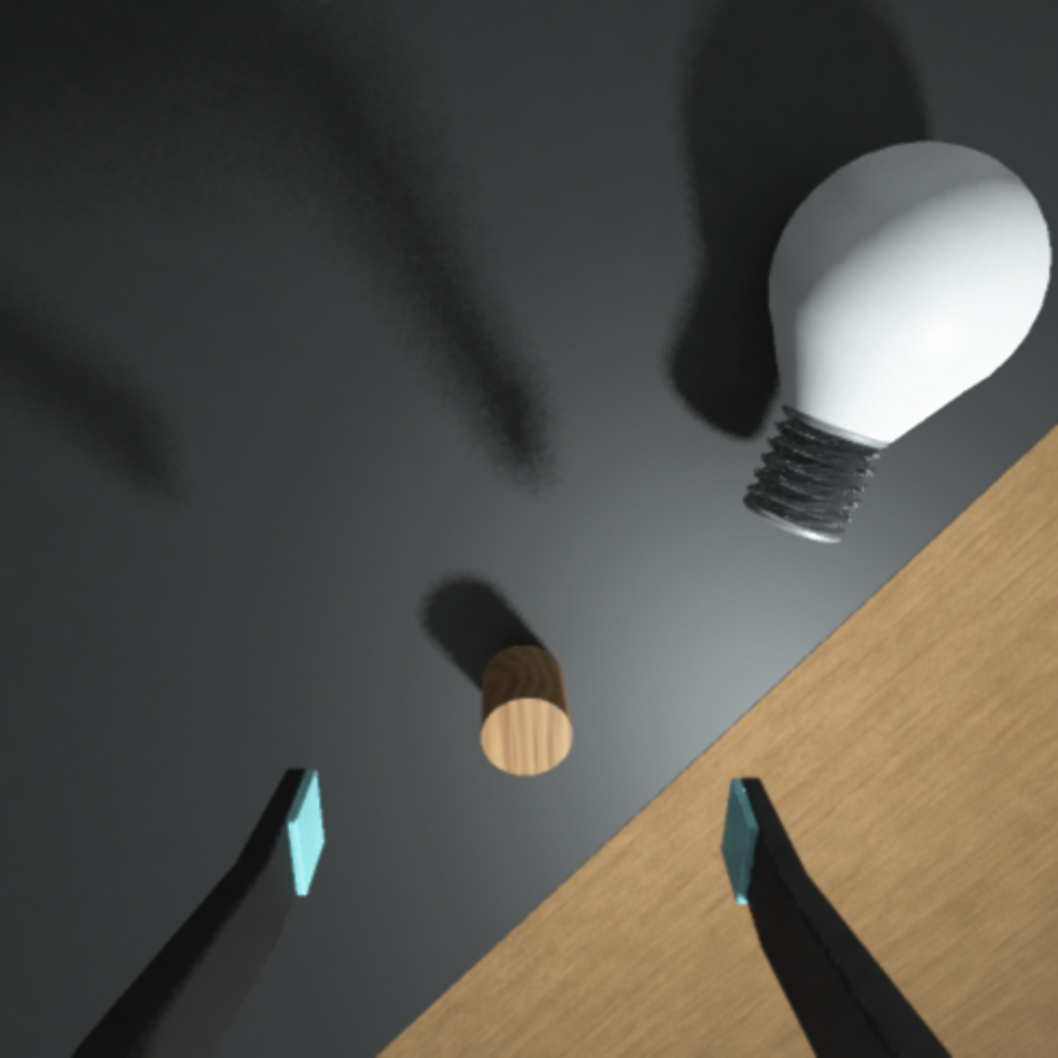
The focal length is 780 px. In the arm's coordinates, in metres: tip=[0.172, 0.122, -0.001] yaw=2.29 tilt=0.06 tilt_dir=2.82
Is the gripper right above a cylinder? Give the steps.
Cylinder: at (525, 710)
Spot straight below the gripper: (513, 645)
Error right in the image ≈ 0.002 m
Error up in the image ≈ -0.003 m
Image right, in the arm's axes = (cos(yaw), sin(yaw)) = (cos(2.29), sin(2.29)) = (-0.659, 0.752)
Image up, in the arm's axes = (-sin(yaw), cos(yaw)) = (-0.752, -0.659)
Move = error right * image right + error up * image up = 0.002 * (-0.659, 0.752) + (-0.003) * (-0.752, -0.659) = (0.001, 0.003) m
New position = tip + move = (0.172, 0.122) + (0.001, 0.003) = (0.173, 0.125) m
Length of the move = sqrt(0.001^2 + 0.003^2) = 0.003 m
Lined up (within 0.02 m)? 0.003 < 0.02, so yes
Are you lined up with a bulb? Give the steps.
Bulb: at (889, 316)
Spot straight below the gripper: (513, 645)
Error right in the image ≈ 0.071 m
Error up in the image ≈ 0.100 m
Image right, in the arm's axes = (cos(yaw), sin(yaw)) = (cos(2.29), sin(2.29)) = (-0.659, 0.752)
Image up, in the arm's axes = (-sin(yaw), cos(yaw)) = (-0.752, -0.659)
Move = error right * image right + error up * image up = 0.071 * (-0.659, 0.752) + 0.100 * (-0.752, -0.659) = (-0.122, -0.013) m
New position = tip + move = (0.172, 0.122) + (-0.122, -0.013) = (0.050, 0.109) m
Length of the move = sqrt((-0.122)^2 + (-0.013)^2) = 0.123 m
Lined up (within 0.02 m)? 0.123 >= 0.02, so no
